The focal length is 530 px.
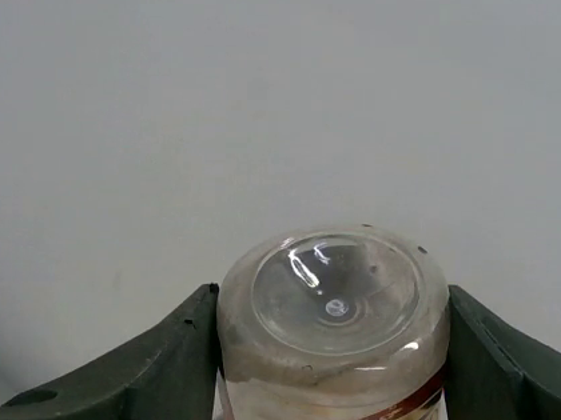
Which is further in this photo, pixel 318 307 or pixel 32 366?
pixel 32 366

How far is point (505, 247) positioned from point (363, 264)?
316mm

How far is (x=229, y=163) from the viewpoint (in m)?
0.53

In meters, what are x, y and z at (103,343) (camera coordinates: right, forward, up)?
(-0.208, 0.643, -0.158)

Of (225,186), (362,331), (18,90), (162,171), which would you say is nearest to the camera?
(362,331)

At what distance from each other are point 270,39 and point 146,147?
18.6 centimetres

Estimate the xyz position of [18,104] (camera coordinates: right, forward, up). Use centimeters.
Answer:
(-31.8, 68.2, 12.9)

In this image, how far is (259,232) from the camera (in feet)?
1.71

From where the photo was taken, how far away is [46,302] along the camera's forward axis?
68.9 centimetres

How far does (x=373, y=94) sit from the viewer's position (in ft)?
1.47

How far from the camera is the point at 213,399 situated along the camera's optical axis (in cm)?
13.2

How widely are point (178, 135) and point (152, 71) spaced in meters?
0.07

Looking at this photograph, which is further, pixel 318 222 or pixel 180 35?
pixel 180 35

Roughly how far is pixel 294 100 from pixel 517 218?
0.22m

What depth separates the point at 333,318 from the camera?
0.404 ft

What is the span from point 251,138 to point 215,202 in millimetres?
78

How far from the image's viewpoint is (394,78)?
0.44 meters

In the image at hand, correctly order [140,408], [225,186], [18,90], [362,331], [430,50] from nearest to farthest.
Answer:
1. [140,408]
2. [362,331]
3. [430,50]
4. [225,186]
5. [18,90]

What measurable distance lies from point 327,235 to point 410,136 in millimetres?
317

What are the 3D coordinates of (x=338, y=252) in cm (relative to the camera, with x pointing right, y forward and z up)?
(1.5, 13.6, -1.1)

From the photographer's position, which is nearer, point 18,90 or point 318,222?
point 318,222

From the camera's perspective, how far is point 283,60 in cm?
48.8

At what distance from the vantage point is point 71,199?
651 millimetres
